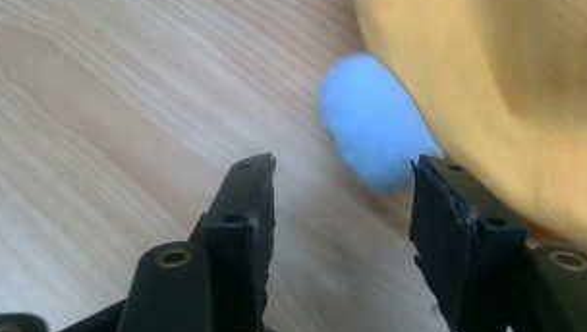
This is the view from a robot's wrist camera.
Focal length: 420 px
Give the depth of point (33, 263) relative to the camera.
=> Around 13.3 cm.
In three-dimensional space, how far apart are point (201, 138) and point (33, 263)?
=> Around 6.8 cm.
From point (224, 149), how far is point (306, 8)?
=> Around 8.6 cm.
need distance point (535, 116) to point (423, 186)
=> Around 5.5 cm.
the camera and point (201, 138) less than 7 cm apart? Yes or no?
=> No.
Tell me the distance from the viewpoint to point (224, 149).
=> Around 15.8 cm.
